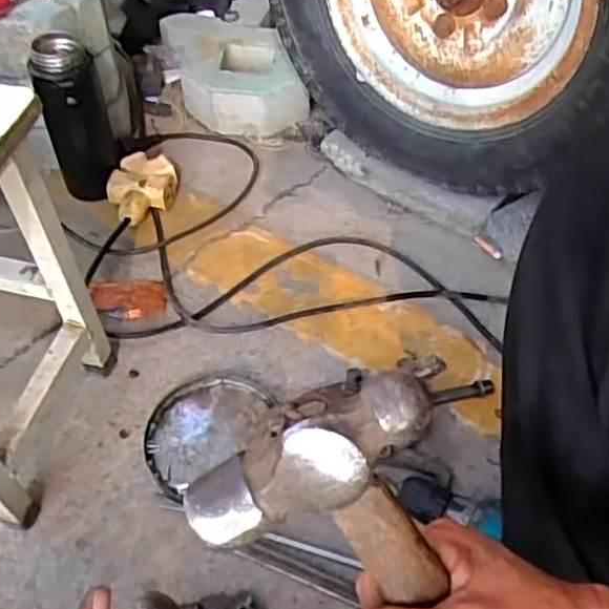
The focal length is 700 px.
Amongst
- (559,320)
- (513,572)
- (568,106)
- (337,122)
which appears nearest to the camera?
(513,572)

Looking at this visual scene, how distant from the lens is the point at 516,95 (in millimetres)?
840

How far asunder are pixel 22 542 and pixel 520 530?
18.43 inches

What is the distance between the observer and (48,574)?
0.670 meters

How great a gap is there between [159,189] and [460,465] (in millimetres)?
510

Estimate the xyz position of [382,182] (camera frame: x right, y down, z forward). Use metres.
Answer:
(0.110, -0.172, 0.977)

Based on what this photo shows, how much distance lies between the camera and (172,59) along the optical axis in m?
1.113

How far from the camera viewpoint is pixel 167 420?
0.762 m

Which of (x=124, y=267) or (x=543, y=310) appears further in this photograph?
(x=124, y=267)

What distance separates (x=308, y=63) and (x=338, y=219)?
0.211 meters

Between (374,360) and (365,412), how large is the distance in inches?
21.08

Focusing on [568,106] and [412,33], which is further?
[412,33]

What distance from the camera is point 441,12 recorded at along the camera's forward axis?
820 mm

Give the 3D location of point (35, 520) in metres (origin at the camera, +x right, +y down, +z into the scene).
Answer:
(-0.263, 0.210, 0.694)

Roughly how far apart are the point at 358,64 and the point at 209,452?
0.523 metres

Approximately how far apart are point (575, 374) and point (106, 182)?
0.703 m

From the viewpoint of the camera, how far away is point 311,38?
0.891 metres

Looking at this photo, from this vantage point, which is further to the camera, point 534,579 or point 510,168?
point 510,168

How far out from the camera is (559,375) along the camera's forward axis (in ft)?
1.266

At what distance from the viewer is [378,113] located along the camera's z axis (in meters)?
0.921

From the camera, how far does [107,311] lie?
0.843m

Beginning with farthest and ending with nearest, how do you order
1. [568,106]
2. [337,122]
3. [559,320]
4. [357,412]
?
[337,122], [568,106], [559,320], [357,412]

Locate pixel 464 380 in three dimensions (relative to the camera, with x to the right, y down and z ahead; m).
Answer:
(0.185, 0.088, 0.807)
